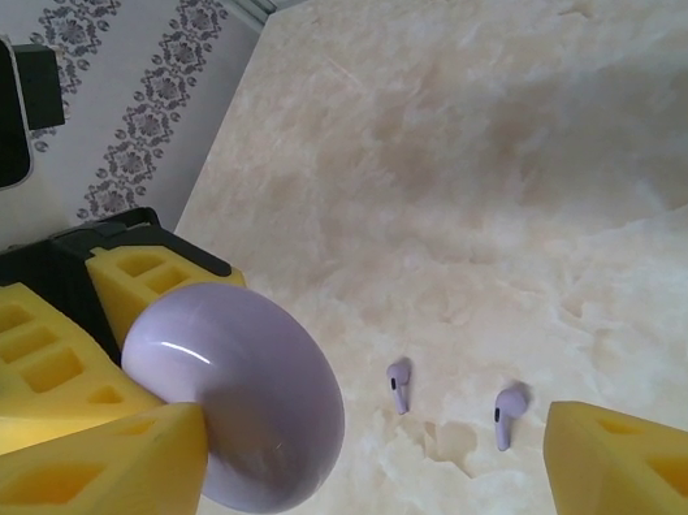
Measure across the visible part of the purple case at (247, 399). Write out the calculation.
Real size ≈ 4.6 cm
Edges: (177, 289), (309, 497)
Size in the image = √((309 − 177)² + (497 − 289)²) = 246 px
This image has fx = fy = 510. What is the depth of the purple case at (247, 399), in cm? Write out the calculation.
Depth = focal length × real size / size in the image = 510 × 4.6 / 246 = 9.5 cm
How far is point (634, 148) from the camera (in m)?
0.300
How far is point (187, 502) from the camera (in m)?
0.086
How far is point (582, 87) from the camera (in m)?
0.341
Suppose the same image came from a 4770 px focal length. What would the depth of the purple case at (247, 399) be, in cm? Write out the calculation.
Depth = focal length × real size / size in the image = 4770 × 4.6 / 246 = 89.2 cm
